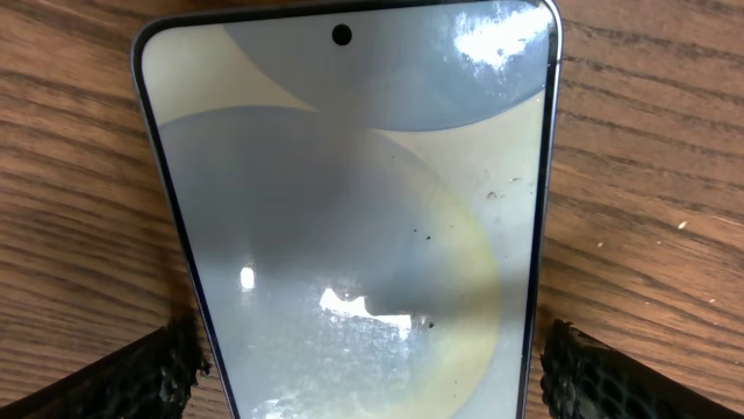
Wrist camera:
Input: Is my end effector aligned on the phone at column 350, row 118 inside 3.6 cm?
Output: no
Input: What's the depth of the phone in this frame? Answer in cm. Leave out the unit.
Output: 7.3
